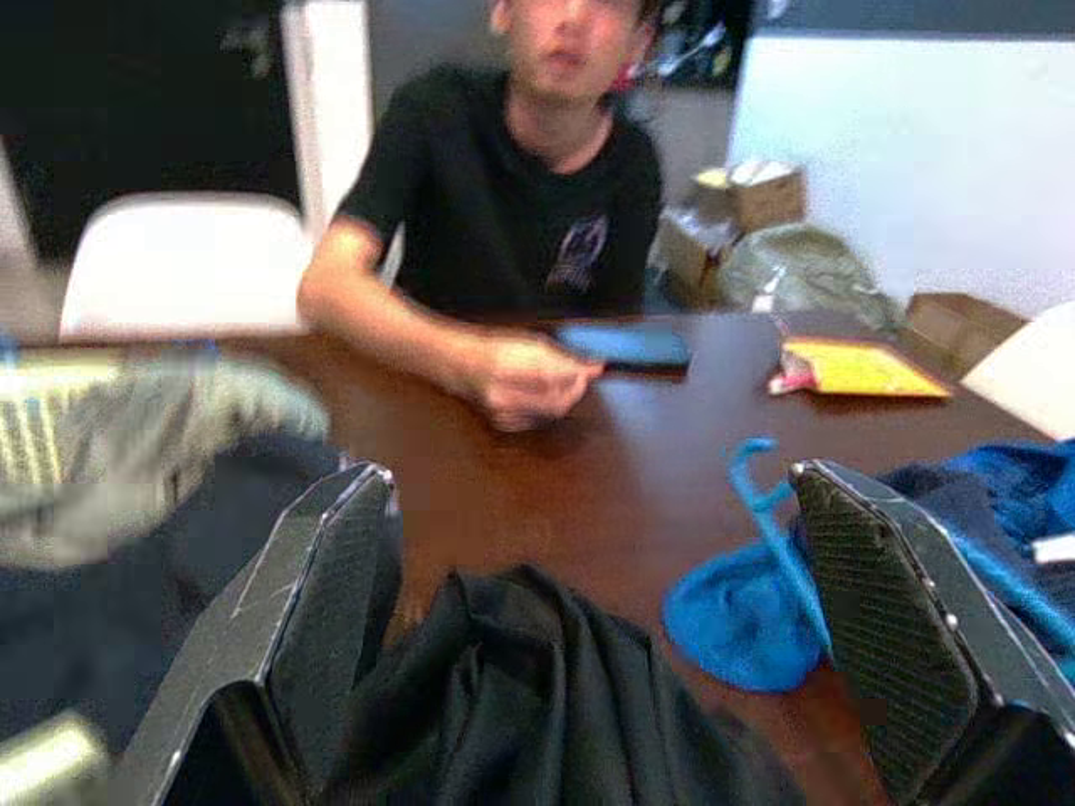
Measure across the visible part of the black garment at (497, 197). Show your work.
Actual size ~ 37.2 cm
Edges: (363, 171), (654, 229)
Apparent size = sqrt((654 - 363)**2 + (229 - 171)**2) = 297 px
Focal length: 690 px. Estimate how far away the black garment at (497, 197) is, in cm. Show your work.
Depth = focal length * actual size / apparent size = 690 * 37.2 / 297 = 86.4 cm
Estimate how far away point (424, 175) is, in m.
0.799
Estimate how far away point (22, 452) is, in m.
0.440
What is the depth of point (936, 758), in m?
0.074
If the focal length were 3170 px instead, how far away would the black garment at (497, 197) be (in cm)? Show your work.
Depth = focal length * actual size / apparent size = 3170 * 37.2 / 297 = 397.1 cm
